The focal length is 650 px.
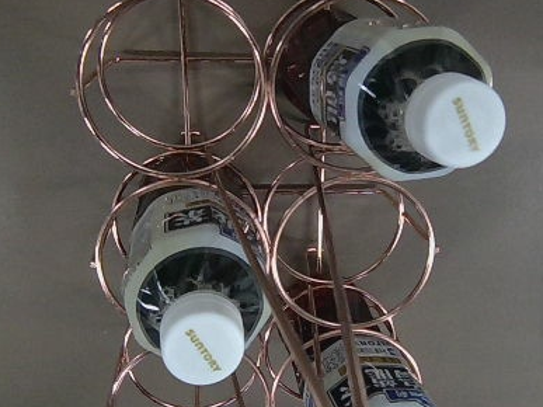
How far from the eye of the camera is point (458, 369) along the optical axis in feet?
1.653

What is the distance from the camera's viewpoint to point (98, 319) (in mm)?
470

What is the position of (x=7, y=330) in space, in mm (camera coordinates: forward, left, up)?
(469, 187, -90)

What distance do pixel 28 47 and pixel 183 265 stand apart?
0.206 m

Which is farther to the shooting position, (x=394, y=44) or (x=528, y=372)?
(x=528, y=372)

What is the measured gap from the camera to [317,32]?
1.188 ft

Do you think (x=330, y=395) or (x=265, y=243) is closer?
(x=330, y=395)

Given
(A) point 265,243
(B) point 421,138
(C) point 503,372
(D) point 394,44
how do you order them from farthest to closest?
1. (C) point 503,372
2. (A) point 265,243
3. (D) point 394,44
4. (B) point 421,138

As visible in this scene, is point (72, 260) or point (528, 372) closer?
point (72, 260)

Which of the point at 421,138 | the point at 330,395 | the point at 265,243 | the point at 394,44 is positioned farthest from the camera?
the point at 265,243

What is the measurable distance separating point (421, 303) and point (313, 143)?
0.518ft

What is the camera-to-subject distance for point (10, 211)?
439 millimetres

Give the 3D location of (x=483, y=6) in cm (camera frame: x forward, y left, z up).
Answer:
(40.7, -13.3, 12.4)

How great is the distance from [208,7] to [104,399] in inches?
11.61

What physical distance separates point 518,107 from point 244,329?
263 mm

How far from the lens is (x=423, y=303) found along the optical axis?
0.481 meters

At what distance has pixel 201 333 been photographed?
0.247 m

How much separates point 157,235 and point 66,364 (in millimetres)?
225

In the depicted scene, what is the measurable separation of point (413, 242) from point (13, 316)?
0.943ft

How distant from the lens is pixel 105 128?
1.387 feet

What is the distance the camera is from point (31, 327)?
0.470 metres

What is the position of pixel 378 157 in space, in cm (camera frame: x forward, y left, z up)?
(25.5, -4.2, 1.8)

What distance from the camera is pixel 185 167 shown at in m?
0.423
